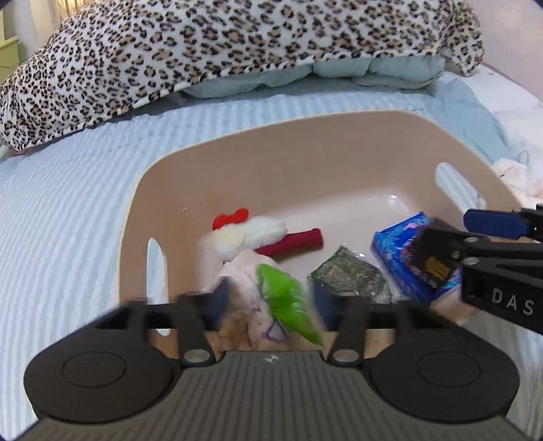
Input: Depth to point [149, 171], please.
Output: 18.9 cm
Input: How much distance separates the camera from point [88, 141]?
Output: 43.5 cm
Input: Check: point [119, 294] nearer than 7.1 cm to camera? (Y/N)
Output: N
Input: Report the depth value at point [369, 184].
Output: 29.0 cm
Input: How far is point [237, 231] from me, looking through this camera?
Output: 22.3 cm
Input: Using depth, how far is point [369, 184] from point [119, 294]?
Output: 27.9 cm
Input: Can you tell how far point [126, 287] is from the camera?
Output: 12.6 cm
